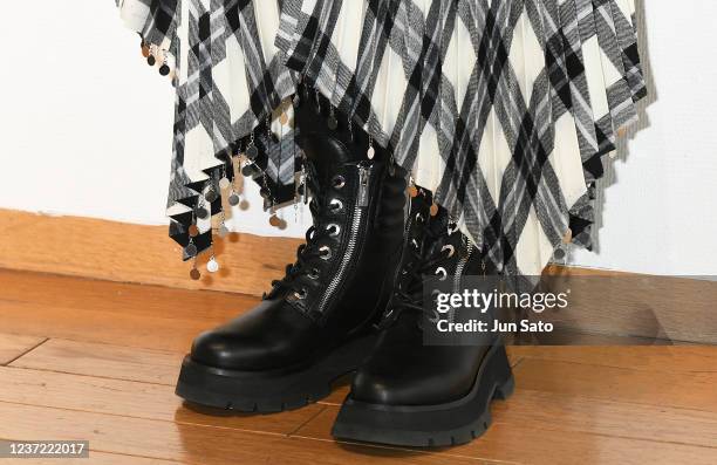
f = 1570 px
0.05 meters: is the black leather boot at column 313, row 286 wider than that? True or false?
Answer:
true
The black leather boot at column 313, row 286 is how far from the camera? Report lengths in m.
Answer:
1.44 meters
